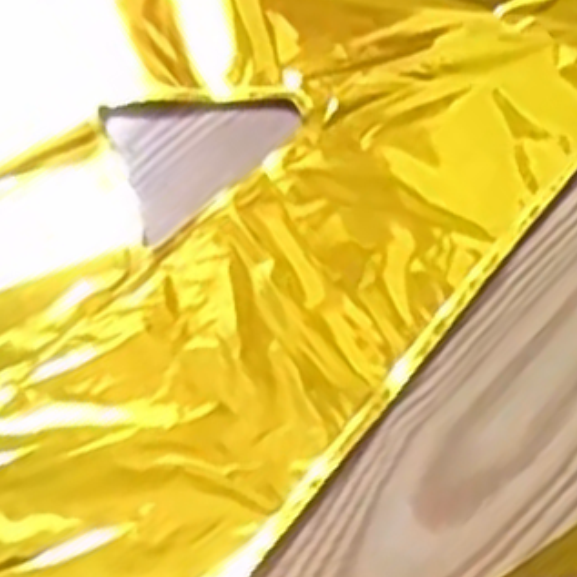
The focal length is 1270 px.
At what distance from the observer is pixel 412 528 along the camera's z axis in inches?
14.17

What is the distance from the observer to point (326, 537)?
0.36 metres

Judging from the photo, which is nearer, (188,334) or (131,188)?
(188,334)

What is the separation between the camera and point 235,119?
0.48 meters

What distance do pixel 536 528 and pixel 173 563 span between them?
0.10m

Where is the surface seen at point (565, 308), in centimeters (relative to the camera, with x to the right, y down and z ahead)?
(8.9, 0.7, 40.2)

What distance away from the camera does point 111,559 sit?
37.3 centimetres

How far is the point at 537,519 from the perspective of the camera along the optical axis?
1.176 feet

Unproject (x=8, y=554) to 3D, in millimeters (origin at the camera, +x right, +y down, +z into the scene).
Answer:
(-80, 76, 376)

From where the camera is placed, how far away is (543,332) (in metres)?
0.40

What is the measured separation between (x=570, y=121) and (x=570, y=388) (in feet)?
0.37

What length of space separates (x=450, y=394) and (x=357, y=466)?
0.123 ft

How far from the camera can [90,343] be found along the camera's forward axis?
16.74 inches

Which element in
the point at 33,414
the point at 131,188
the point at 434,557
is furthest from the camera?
the point at 131,188

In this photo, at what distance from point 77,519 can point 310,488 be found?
6.9 cm

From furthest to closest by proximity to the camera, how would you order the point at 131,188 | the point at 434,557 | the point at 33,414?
the point at 131,188 → the point at 33,414 → the point at 434,557

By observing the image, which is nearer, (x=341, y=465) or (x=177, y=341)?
(x=341, y=465)

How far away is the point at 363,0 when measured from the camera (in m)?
0.52

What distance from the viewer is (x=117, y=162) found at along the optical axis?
46.1 cm

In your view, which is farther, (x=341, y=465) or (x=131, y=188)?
(x=131, y=188)

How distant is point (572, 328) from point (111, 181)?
17.1cm

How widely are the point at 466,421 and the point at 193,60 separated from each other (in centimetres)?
20.2

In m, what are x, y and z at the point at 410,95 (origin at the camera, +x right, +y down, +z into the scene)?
(0.046, -0.073, 0.475)
